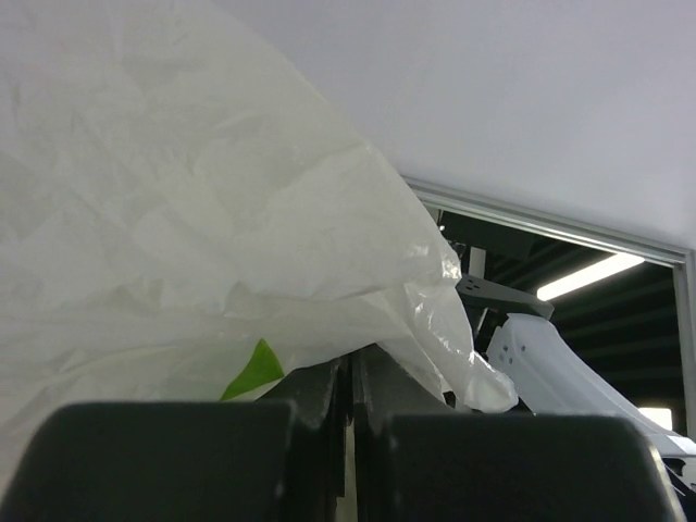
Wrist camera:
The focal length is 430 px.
The distance from the camera to pixel column 104, row 422 is 32 mm.
Along the camera's viewing axis, pixel column 419, row 134 is 641 mm out.
The 3D distance between pixel column 87, row 476 and pixel column 582, row 140 comes to 678 mm.
